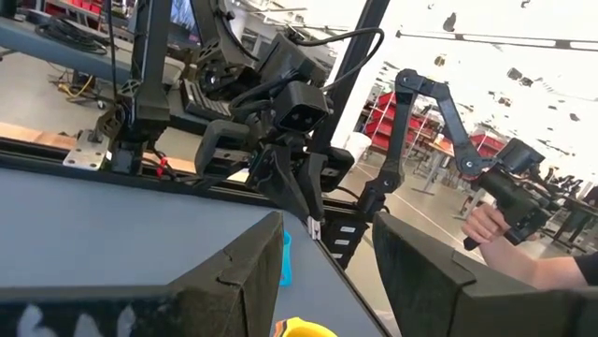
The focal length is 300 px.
- What distance is the point at (168, 198) from the camera at? Use inches. Just the number.
= 21.6
- What depth would a depth sensor at the camera report for the point at (420, 152)? Use inches. Just the number.
= 197.2
- What distance separates the point at (290, 55) from the camera? Use inches. Just the number.
= 13.7
